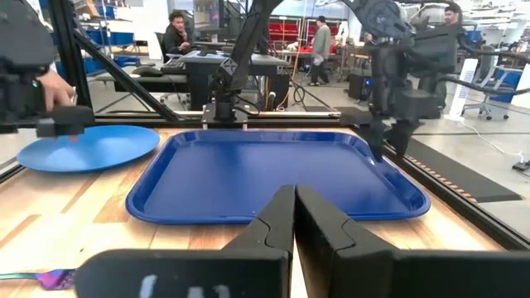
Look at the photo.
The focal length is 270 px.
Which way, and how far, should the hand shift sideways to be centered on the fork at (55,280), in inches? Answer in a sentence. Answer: Laterally, the fork at (55,280) lies away from the gripper tips by 8.8 in to the left.
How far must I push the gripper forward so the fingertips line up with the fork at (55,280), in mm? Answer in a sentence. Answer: Depth-wise, along the approach, the fork at (55,280) lies in front of the fingers by 114 mm.
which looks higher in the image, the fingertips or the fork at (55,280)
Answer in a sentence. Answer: In the image, the fingertips appear higher than the fork at (55,280).
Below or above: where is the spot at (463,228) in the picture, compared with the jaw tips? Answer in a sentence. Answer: The spot at (463,228) appears below the jaw tips in the picture.
